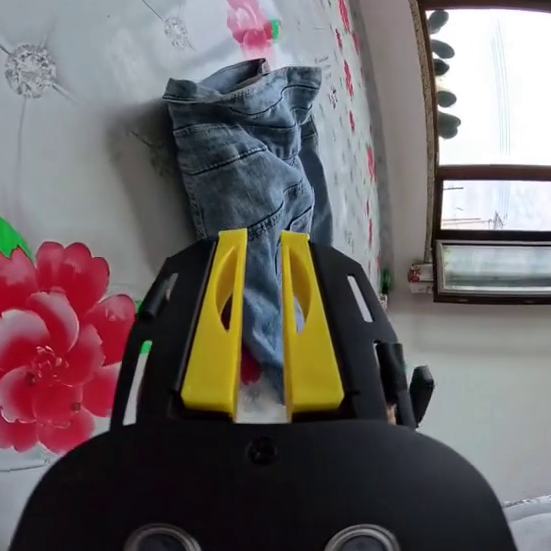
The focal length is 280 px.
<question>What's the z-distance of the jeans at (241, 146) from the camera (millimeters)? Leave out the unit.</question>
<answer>191</answer>
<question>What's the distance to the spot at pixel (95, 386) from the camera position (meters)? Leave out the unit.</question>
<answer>0.164</answer>
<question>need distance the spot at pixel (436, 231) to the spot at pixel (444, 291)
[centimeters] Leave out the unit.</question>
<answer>57.7</answer>
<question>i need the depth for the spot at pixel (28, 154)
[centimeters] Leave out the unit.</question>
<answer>10.9</answer>
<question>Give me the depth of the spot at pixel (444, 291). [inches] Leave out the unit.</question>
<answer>73.3</answer>
